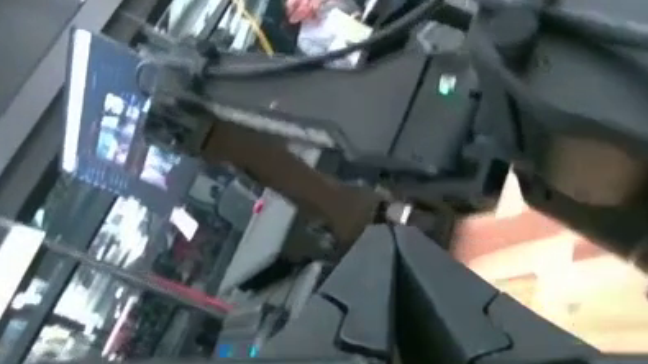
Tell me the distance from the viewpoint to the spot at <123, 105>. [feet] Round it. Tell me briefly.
I'd say 4 feet.
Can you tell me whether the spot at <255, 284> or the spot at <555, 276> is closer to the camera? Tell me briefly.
The spot at <555, 276> is in front.
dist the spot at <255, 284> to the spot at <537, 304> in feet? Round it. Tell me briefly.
The distance is about 3 feet.
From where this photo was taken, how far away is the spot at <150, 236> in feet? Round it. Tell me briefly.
11 feet from the camera.
